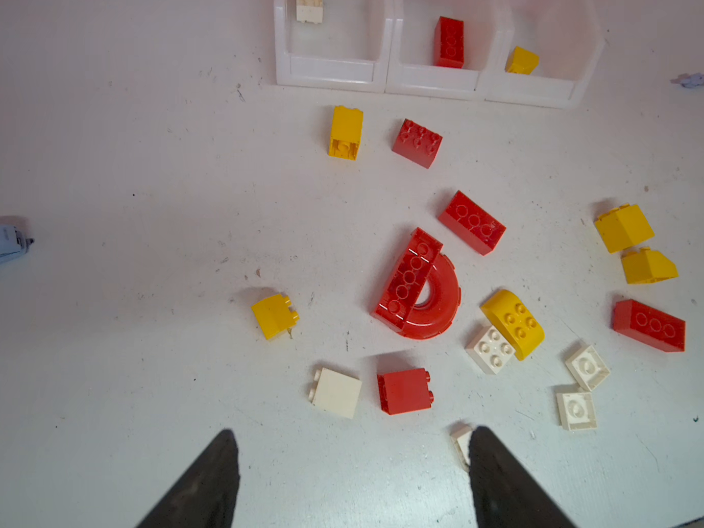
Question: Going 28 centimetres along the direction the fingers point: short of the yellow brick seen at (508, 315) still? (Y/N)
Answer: N

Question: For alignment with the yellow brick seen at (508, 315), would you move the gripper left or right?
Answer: Right

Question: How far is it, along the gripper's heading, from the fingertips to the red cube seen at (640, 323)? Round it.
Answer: About 23 centimetres

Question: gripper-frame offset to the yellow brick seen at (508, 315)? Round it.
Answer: Right by 16 centimetres; down by 11 centimetres; forward by 22 centimetres

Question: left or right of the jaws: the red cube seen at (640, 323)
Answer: Right

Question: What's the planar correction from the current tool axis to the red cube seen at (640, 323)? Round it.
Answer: Right by 30 centimetres; down by 13 centimetres

